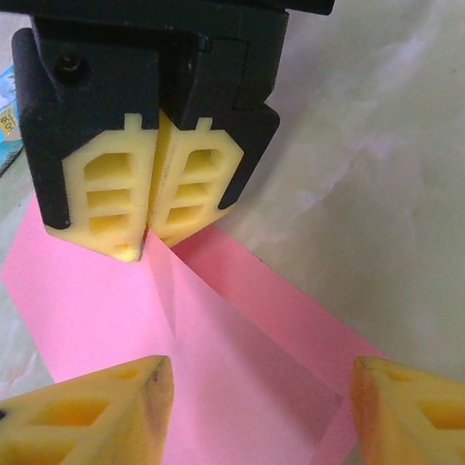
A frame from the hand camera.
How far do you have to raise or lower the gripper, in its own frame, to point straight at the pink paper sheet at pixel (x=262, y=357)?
It's 0.022 m down.
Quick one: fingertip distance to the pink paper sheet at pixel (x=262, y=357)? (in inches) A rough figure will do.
Around 1 inch.
